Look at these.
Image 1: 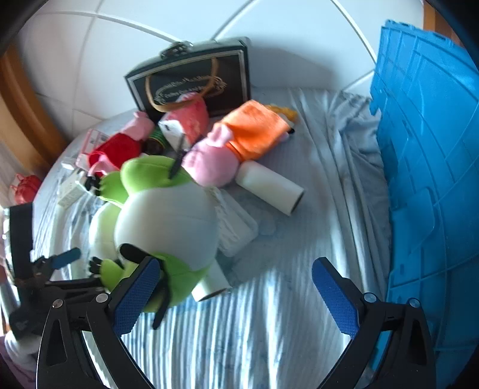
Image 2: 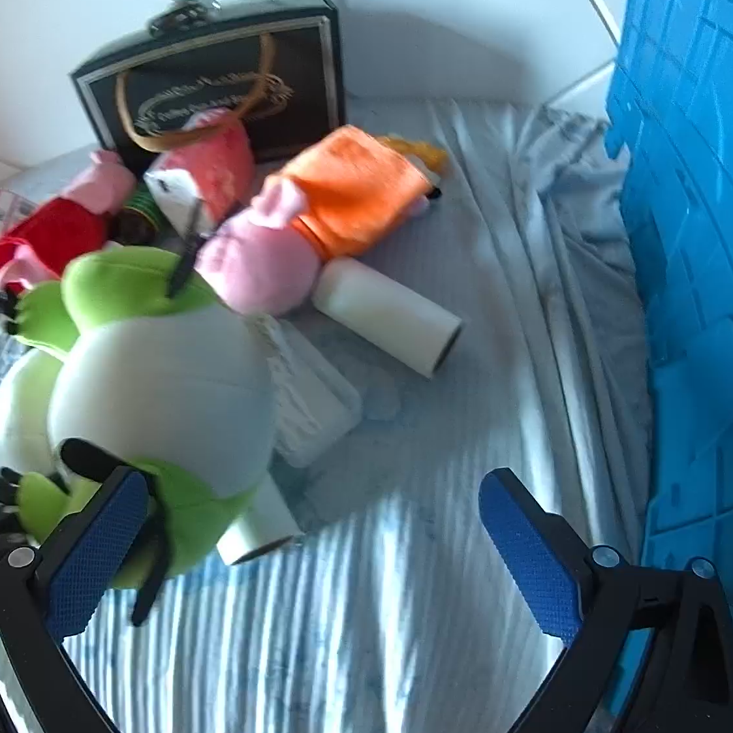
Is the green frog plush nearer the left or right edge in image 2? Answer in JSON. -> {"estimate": "left"}
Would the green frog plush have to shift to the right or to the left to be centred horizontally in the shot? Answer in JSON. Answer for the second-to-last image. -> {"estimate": "right"}
